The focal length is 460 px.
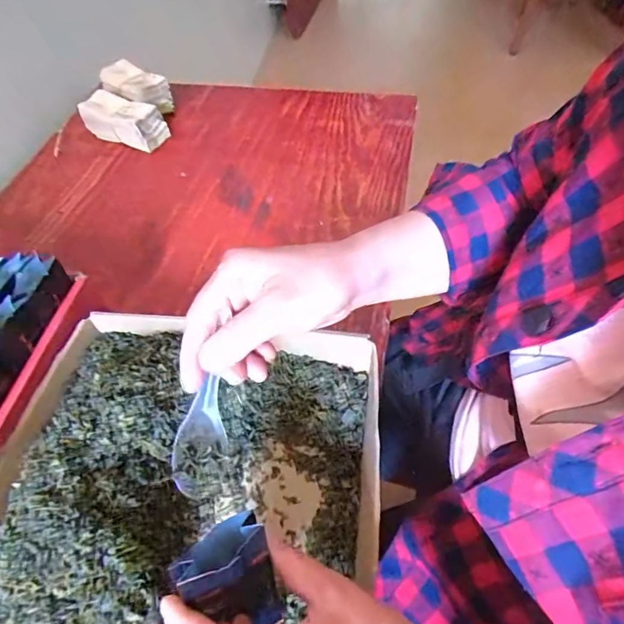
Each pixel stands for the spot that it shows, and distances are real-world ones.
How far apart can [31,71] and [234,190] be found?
0.372 metres

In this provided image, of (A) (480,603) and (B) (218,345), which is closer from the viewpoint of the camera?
(B) (218,345)

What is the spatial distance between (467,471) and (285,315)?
0.723 ft

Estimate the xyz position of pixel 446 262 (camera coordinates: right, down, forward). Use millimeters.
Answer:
(103, -38, 348)

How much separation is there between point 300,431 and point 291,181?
0.374 metres

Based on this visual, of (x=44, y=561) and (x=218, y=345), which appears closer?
(x=218, y=345)

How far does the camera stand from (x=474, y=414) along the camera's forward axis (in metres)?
0.391

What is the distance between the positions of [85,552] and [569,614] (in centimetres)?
29.0

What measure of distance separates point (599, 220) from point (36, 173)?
2.598 feet

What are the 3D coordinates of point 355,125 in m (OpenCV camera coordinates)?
(0.071, -0.304, 0.743)

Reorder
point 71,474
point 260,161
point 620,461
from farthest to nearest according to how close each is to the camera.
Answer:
point 260,161
point 71,474
point 620,461

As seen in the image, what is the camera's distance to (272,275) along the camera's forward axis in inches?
10.86

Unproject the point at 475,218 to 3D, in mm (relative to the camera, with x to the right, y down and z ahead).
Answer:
(123, -71, 345)

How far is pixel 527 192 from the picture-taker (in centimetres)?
34.5

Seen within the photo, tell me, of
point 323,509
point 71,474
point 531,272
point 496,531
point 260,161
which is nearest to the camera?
point 496,531

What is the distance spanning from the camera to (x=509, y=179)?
35.4cm

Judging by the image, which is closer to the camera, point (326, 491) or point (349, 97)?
point (326, 491)

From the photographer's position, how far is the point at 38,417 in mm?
385

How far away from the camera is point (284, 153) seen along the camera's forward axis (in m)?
0.697

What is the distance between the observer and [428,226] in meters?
0.338

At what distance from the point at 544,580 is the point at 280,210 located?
1.620ft

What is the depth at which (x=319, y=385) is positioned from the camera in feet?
1.367

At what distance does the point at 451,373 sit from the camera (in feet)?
1.406
